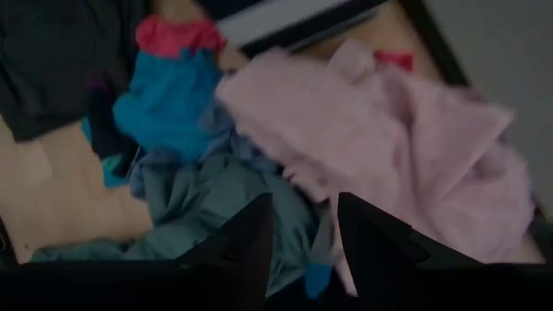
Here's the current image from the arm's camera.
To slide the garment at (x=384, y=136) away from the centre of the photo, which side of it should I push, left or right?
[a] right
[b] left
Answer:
[b] left
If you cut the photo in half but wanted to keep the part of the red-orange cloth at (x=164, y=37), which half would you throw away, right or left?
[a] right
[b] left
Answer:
[a] right
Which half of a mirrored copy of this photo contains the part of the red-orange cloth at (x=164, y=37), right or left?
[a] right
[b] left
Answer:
[a] right
